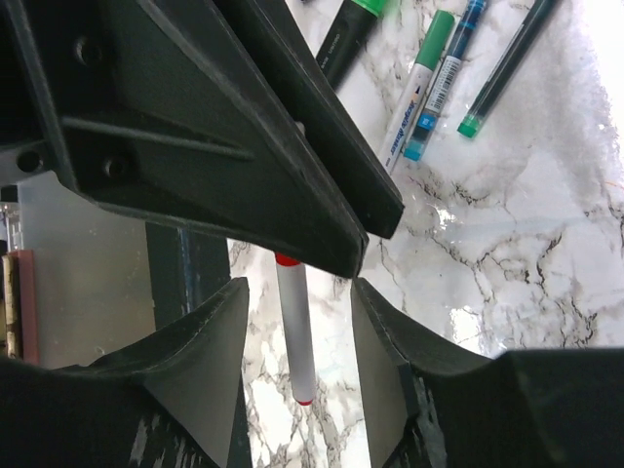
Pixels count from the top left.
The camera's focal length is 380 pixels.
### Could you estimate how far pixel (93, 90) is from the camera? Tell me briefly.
Roughly 3.6in from the viewpoint.

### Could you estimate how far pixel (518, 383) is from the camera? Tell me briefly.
Roughly 1.3in from the viewpoint.

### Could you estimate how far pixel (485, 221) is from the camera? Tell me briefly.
Roughly 8.2in from the viewpoint.

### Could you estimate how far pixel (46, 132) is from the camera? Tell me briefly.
Roughly 3.8in from the viewpoint.

